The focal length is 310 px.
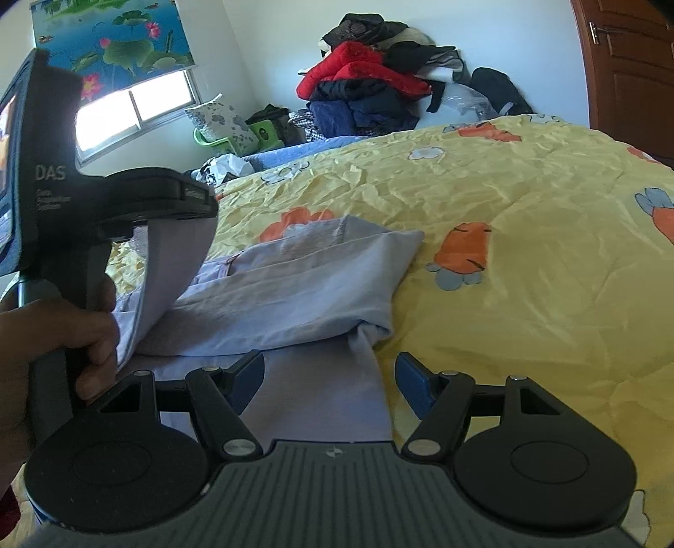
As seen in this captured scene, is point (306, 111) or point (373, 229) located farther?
point (306, 111)

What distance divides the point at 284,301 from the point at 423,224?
15.3 cm

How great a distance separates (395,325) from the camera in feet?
0.667

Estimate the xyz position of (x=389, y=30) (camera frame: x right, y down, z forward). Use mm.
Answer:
(304, -1344, 1256)

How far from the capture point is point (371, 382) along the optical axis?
16.6 cm

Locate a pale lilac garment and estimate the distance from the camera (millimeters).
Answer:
(303, 291), 258 millimeters

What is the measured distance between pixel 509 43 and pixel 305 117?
130.7 centimetres

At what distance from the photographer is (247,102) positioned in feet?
7.932

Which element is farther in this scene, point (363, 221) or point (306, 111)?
point (306, 111)

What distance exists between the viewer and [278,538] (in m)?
0.034

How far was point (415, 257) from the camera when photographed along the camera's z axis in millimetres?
257

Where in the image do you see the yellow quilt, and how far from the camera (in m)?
(527, 219), 0.249 m

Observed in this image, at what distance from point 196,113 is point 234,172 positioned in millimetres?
1486

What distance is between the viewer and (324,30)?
5.690 ft

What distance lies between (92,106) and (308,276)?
234.6cm

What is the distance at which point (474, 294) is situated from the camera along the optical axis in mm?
203

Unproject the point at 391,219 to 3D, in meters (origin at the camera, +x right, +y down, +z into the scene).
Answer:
(0.063, -0.066, 0.324)

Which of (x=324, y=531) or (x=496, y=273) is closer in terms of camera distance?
(x=324, y=531)

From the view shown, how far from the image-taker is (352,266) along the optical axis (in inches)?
10.14
